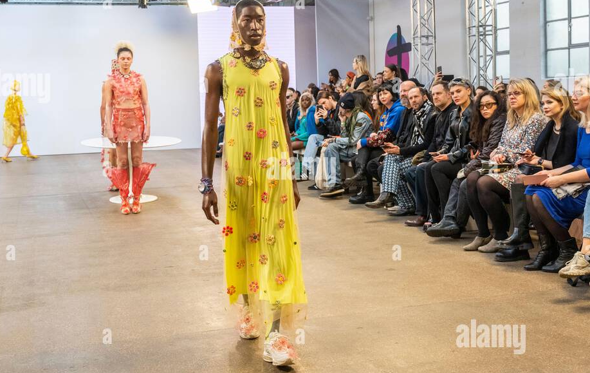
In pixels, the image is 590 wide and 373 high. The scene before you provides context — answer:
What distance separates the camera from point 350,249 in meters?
5.24

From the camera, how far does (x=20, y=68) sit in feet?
51.9

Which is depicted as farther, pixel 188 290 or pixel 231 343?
pixel 188 290

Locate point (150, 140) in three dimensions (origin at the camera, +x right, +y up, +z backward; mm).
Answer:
(-1707, 546, -9321)

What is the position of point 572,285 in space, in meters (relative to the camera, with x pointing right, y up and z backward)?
(1.42, -0.51, -4.02)

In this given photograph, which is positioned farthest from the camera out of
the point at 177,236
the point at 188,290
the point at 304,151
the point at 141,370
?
the point at 304,151

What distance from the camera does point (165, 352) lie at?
3157 mm

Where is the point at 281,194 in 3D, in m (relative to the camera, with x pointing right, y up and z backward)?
(-0.05, -0.03, -2.96)

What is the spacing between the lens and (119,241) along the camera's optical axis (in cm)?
580

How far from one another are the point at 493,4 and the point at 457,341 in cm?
836

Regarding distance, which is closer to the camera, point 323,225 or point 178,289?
point 178,289

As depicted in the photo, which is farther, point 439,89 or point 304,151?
point 304,151

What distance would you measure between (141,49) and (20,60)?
2.39m

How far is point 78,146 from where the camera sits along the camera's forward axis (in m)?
16.0

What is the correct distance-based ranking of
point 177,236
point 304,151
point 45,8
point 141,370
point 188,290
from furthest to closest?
point 45,8 → point 304,151 → point 177,236 → point 188,290 → point 141,370

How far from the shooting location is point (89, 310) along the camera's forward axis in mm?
3861

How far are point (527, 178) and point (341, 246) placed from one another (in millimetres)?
1381

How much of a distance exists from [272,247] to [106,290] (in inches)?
65.3

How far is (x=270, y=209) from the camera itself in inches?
117

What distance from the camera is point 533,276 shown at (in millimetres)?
4291

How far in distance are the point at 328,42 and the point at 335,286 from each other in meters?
14.7

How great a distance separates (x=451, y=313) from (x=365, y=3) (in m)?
15.6

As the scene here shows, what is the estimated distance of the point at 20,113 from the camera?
1416 centimetres
